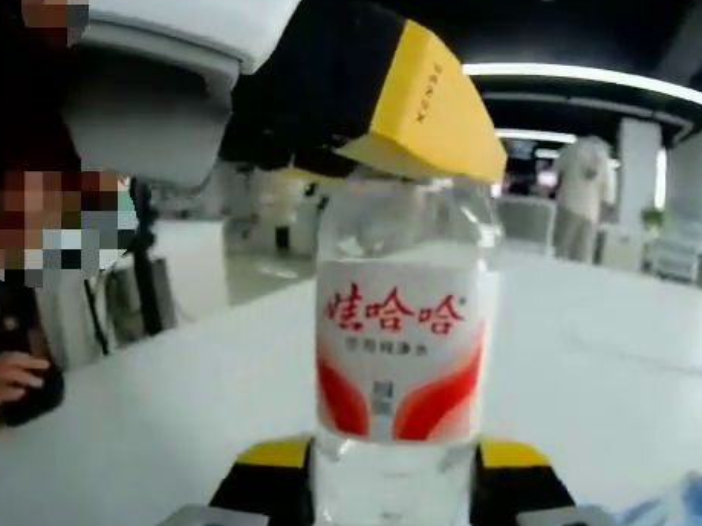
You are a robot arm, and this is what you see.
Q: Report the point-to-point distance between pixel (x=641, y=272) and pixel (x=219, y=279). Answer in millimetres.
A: 3325 mm
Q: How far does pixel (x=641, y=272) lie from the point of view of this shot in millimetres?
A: 2026 mm
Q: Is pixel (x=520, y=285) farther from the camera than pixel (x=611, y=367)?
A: Yes
